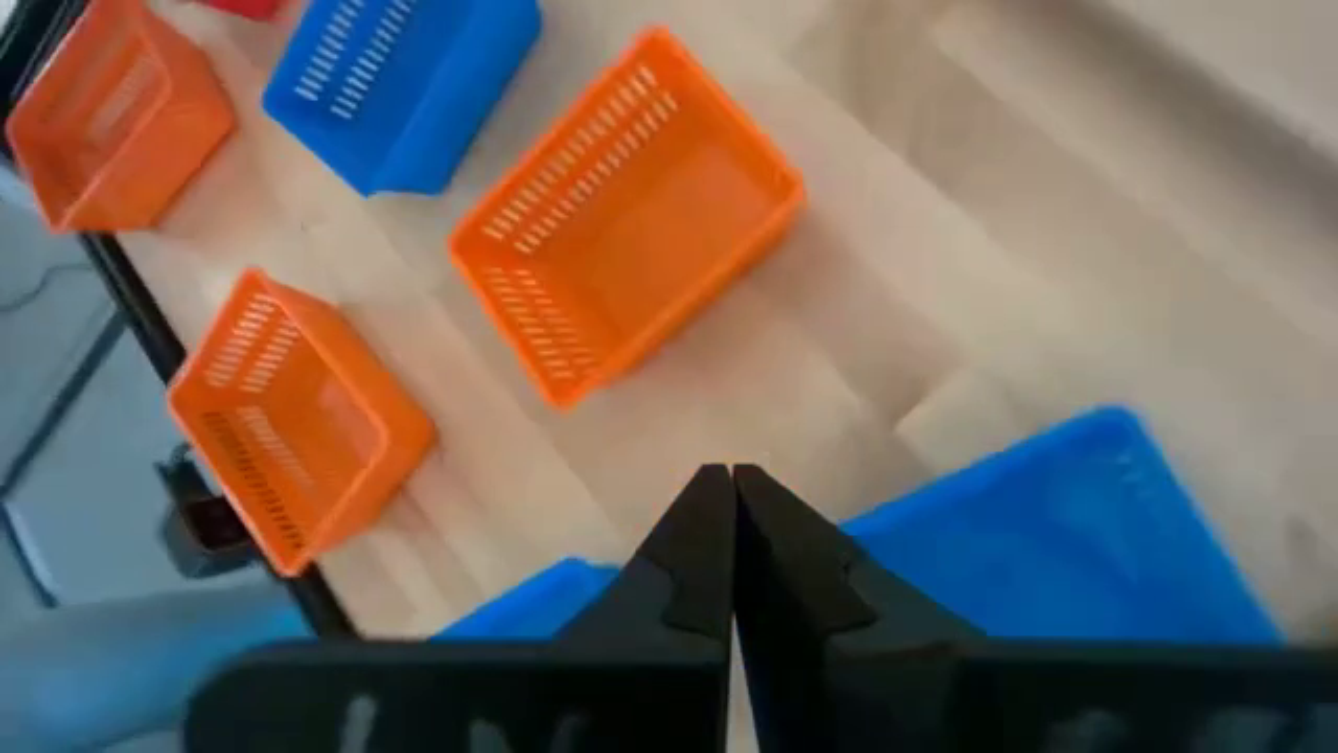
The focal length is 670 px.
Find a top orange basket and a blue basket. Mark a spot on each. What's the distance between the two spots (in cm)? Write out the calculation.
Top orange basket: pixel (95, 124), depth ≈ 51.5 cm
Blue basket: pixel (398, 65), depth ≈ 43.5 cm
Difference in the image plane ≈ 26.9 cm
Depth difference = 51.5 - 43.5 = 8.0 cm
Total distance = sqrt(difference in the image plane^2 + depth difference^2) = sqrt(26.9^2 + 8.0^2) = 28.1 cm
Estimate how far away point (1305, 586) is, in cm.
26.1
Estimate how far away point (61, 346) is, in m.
2.015
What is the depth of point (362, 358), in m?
0.409
